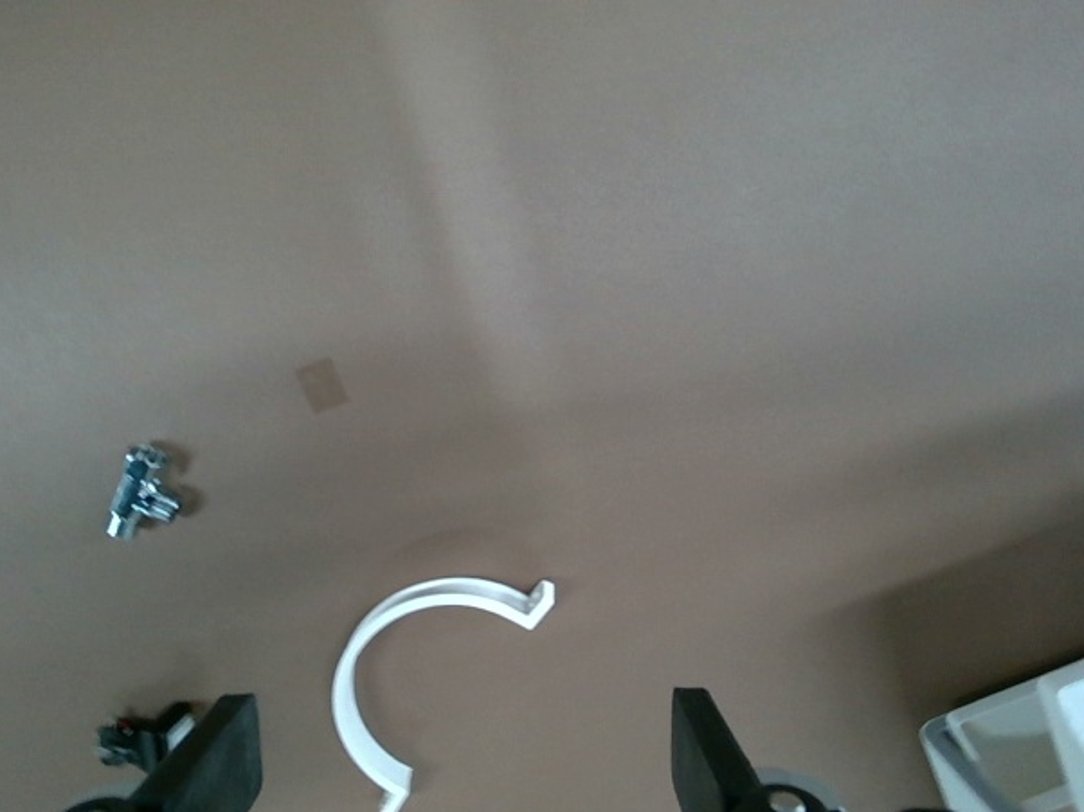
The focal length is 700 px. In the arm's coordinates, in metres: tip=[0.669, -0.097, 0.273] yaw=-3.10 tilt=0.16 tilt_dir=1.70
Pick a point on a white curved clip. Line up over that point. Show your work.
White curved clip: at (350, 695)
Spot straight below the gripper: (490, 427)
Error right in the picture ≈ -0.100 m
Error up in the picture ≈ -0.182 m
Picture right, in the arm's axes = (cos(yaw), sin(yaw)) = (cos(-3.10), sin(-3.10)) = (-0.999, -0.042)
Picture up, in the arm's axes = (-sin(yaw), cos(yaw)) = (0.042, -0.999)
Move = error right × picture right + error up × picture up = -0.100 × (-0.999, -0.042) + (-0.182) × (0.042, -0.999) = (0.092, 0.186) m
Goal = tip + move = (0.669, -0.097) + (0.092, 0.186) = (0.761, 0.089) m
Distance to move = √(0.092² + 0.186²) = 0.208 m
Lined up already (within 0.02 m)? 0.208 ≥ 0.02, so no
